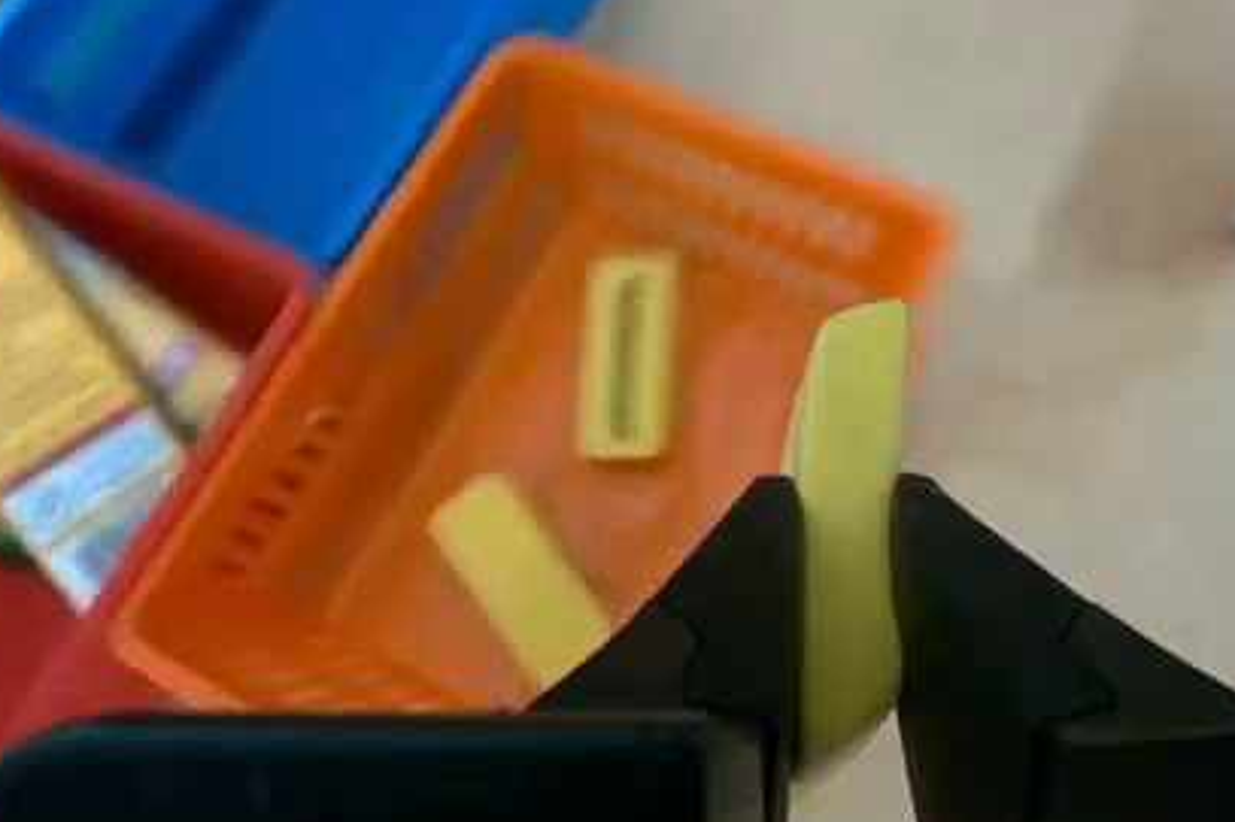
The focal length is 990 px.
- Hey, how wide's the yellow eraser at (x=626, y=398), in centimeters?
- about 2 centimeters
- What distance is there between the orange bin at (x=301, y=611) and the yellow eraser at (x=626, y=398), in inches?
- about 4 inches
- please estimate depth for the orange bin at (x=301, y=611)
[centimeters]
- about 23 centimeters
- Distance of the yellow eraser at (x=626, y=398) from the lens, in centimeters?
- about 24 centimeters
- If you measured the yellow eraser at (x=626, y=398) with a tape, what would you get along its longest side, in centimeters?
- about 5 centimeters
